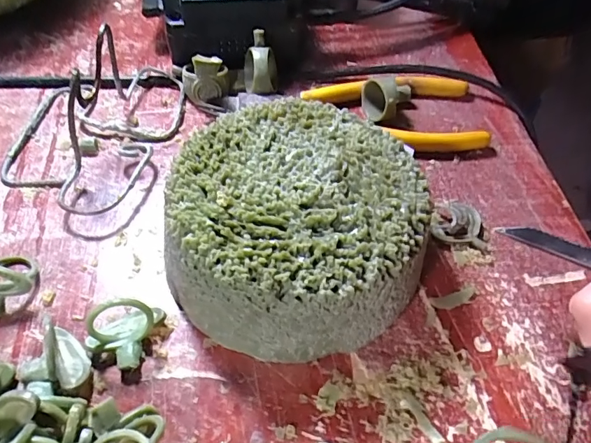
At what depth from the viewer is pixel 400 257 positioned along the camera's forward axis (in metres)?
0.163

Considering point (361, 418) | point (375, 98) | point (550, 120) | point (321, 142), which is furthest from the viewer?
point (550, 120)

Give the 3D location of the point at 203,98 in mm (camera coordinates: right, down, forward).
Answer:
(-52, -70, 263)

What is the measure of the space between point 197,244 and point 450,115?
18.7cm

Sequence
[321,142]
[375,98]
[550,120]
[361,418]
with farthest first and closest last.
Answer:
[550,120] → [375,98] → [321,142] → [361,418]

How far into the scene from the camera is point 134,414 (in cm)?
15.4

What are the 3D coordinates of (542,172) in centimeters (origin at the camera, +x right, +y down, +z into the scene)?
(13.3, -2.6, 25.2)

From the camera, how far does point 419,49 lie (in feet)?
1.046

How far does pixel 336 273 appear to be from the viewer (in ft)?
0.509

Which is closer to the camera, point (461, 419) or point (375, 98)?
point (461, 419)

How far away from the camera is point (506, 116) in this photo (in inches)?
11.09

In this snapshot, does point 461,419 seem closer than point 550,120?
Yes

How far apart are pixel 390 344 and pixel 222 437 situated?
72 millimetres

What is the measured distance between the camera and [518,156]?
258 mm

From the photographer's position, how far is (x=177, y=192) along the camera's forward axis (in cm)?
17.4

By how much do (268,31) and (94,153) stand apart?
0.119 meters

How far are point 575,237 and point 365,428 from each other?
142mm

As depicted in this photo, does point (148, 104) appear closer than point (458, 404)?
No

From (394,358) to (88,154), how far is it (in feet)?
0.586

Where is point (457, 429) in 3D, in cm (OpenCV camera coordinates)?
(5.8, 7.4, 16.6)

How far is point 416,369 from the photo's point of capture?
6.99 inches

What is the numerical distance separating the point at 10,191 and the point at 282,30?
0.551 ft

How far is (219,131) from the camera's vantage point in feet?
0.624
